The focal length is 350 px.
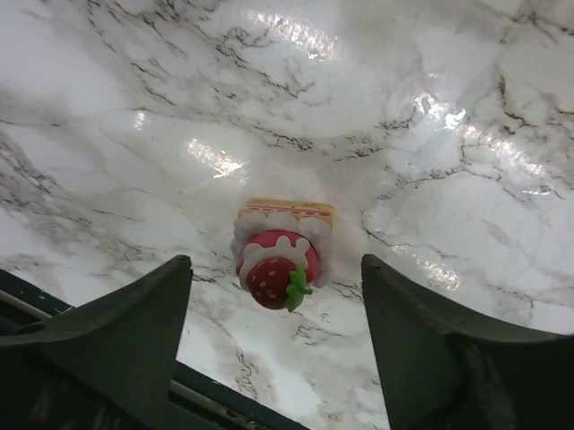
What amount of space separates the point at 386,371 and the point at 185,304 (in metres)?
0.078

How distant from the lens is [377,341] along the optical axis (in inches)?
4.86

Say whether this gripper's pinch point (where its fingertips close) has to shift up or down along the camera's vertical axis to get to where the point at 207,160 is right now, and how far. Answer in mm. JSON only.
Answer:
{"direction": "up", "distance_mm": 51}

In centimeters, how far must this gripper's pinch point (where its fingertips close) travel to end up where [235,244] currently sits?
3.5

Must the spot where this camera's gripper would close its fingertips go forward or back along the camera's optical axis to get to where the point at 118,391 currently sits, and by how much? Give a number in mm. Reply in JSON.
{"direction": "back", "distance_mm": 64}

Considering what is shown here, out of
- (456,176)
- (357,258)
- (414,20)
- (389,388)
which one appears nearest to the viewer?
(389,388)

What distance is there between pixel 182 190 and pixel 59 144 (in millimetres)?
76

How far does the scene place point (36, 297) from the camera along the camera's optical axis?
9.39 inches

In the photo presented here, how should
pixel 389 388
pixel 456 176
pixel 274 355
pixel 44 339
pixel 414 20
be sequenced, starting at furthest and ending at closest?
pixel 274 355, pixel 456 176, pixel 414 20, pixel 389 388, pixel 44 339

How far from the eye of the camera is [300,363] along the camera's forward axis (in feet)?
0.759

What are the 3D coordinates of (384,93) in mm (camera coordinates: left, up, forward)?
(-47, 61, 174)

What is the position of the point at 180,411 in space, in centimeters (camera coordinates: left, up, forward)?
(8.0, -14.4, 25.8)

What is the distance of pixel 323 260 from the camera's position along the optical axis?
171mm

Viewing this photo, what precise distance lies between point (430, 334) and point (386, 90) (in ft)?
0.434

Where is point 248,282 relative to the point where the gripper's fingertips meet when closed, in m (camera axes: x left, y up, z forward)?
(0.010, -0.007, -0.009)

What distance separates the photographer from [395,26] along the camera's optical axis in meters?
0.164

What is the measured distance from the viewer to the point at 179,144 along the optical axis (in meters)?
0.193

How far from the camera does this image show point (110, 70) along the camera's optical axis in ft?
0.604

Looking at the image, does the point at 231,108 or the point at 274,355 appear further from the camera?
the point at 274,355

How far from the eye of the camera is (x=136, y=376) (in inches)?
3.73

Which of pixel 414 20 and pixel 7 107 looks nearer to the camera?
pixel 414 20

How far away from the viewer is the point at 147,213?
0.684 ft

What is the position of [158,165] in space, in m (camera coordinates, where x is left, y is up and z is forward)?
(0.074, 0.029, 0.198)

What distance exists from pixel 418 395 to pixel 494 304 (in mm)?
149

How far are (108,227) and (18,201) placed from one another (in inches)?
2.33

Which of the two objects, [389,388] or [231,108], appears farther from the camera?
[231,108]

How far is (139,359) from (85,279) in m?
0.161
